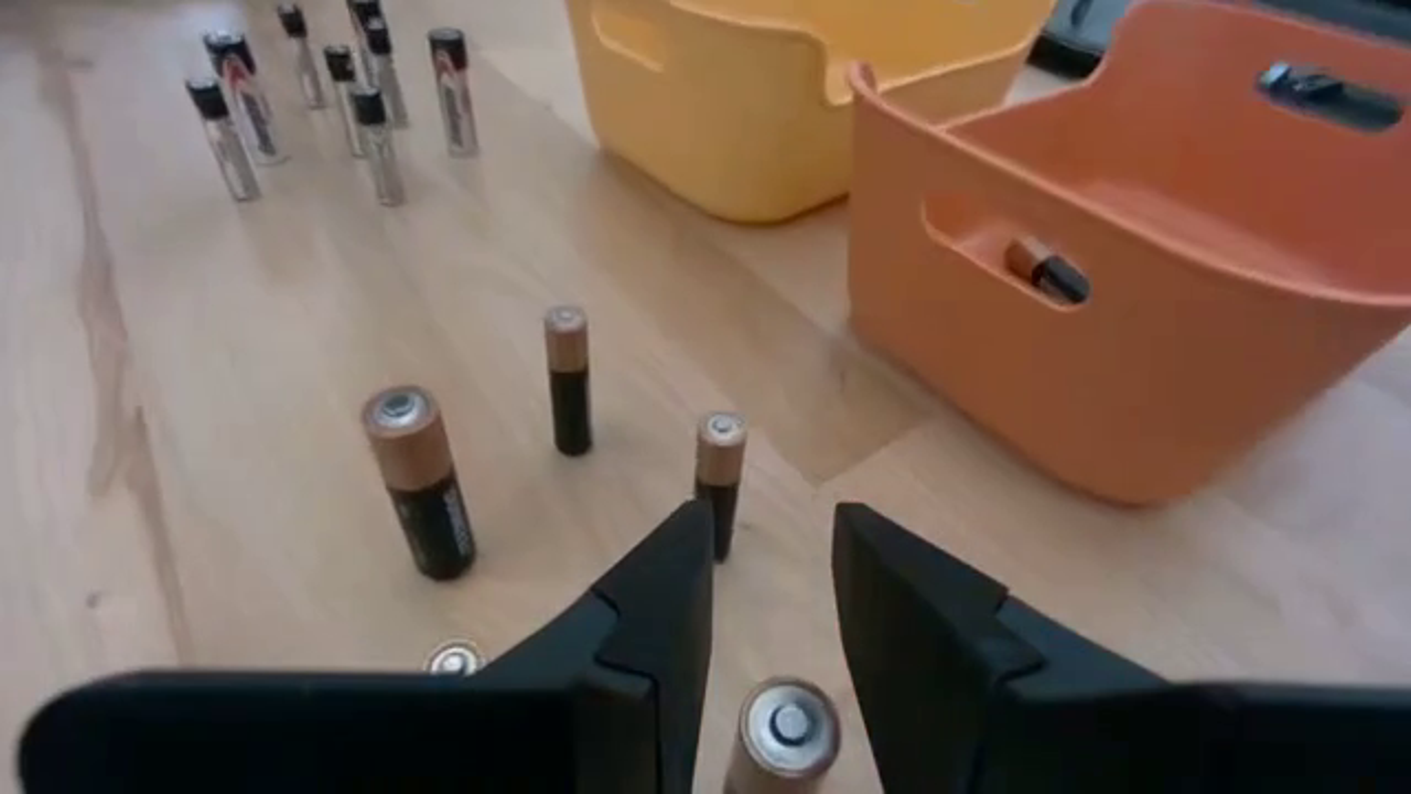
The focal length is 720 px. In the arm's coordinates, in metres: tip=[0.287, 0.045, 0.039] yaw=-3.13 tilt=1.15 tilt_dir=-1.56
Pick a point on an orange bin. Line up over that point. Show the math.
Orange bin: at (1213, 197)
Where the gripper would land: (760, 679)
Offset right in the picture: about 0.196 m
Offset up in the picture: about 0.200 m
Picture right, in the arm's axes = (cos(yaw), sin(yaw)) = (cos(-3.13), sin(-3.13)) = (-1.000, -0.012)
Picture up, in the arm's axes = (-sin(yaw), cos(yaw)) = (0.012, -1.000)
Move = offset right * picture right + offset up * picture up = 0.196 * (-1.000, -0.012) + 0.200 * (0.012, -1.000) = (-0.194, -0.202) m
New position = tip + move = (0.287, 0.045) + (-0.194, -0.202) = (0.093, -0.157) m
Distance to move = sqrt((-0.194)^2 + (-0.202)^2) = 0.280 m
Already lined up (within 0.02 m)? 0.280 >= 0.02, so no
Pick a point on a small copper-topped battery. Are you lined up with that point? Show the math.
Small copper-topped battery: at (722, 431)
Where the gripper would land: (760, 679)
Offset right in the picture: about -0.008 m
Offset up in the picture: about 0.031 m
Picture right, in the arm's axes = (cos(yaw), sin(yaw)) = (cos(-3.13), sin(-3.13)) = (-1.000, -0.012)
Picture up, in the arm's axes = (-sin(yaw), cos(yaw)) = (0.012, -1.000)
Move = offset right * picture right + offset up * picture up = -0.008 * (-1.000, -0.012) + 0.031 * (0.012, -1.000) = (0.008, -0.031) m
New position = tip + move = (0.287, 0.045) + (0.008, -0.031) = (0.295, 0.014) m
Distance to move = sqrt(0.008^2 + (-0.031)^2) = 0.032 m
Lined up (within 0.02 m)? 0.032 >= 0.02, so no
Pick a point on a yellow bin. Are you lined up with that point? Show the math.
Yellow bin: at (717, 95)
Where the gripper would land: (760, 679)
Offset right in the picture: about -0.008 m
Offset up in the picture: about 0.176 m
Picture right, in the arm's axes = (cos(yaw), sin(yaw)) = (cos(-3.13), sin(-3.13)) = (-1.000, -0.012)
Picture up, in the arm's axes = (-sin(yaw), cos(yaw)) = (0.012, -1.000)
Move = offset right * picture right + offset up * picture up = -0.008 * (-1.000, -0.012) + 0.176 * (0.012, -1.000) = (0.010, -0.176) m
New position = tip + move = (0.287, 0.045) + (0.010, -0.176) = (0.297, -0.131) m
Distance to move = sqrt(0.010^2 + (-0.176)^2) = 0.176 m
Lined up (within 0.02 m)? 0.176 >= 0.02, so no
